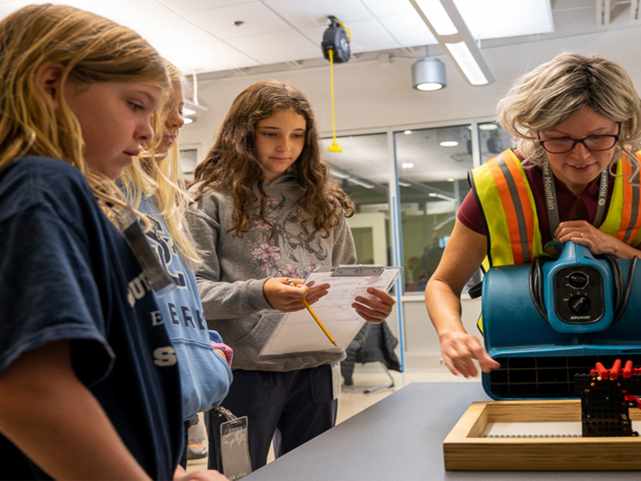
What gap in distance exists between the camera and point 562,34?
5.85 meters

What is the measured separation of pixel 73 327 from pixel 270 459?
3023 millimetres

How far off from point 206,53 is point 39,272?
5.20m

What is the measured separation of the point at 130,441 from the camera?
63 cm

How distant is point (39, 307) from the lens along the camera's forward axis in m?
0.50

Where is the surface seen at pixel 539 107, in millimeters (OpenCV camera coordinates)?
(419, -255, 1241)

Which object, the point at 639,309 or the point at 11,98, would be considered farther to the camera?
the point at 639,309

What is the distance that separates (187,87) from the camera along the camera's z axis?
4.38 ft

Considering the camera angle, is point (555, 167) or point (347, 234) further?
point (347, 234)

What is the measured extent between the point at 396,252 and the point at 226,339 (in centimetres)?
491

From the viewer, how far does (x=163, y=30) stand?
4.89 meters

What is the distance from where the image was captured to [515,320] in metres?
1.14

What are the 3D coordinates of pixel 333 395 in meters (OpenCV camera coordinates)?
(0.03, 0.38, 1.60)

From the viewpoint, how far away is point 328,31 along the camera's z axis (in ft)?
15.7

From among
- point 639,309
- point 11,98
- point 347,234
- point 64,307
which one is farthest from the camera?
point 347,234

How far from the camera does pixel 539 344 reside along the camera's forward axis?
3.70ft

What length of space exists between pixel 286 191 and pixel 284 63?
5160 mm

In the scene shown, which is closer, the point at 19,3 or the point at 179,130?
the point at 179,130

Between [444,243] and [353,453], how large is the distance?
559 cm

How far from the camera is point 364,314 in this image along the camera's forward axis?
5.03ft

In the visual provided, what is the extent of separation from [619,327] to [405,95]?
545 centimetres

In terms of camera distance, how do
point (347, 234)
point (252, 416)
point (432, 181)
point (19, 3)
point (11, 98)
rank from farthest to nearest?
1. point (432, 181)
2. point (19, 3)
3. point (347, 234)
4. point (252, 416)
5. point (11, 98)

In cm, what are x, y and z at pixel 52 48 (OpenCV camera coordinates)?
(-25, -18, 63)
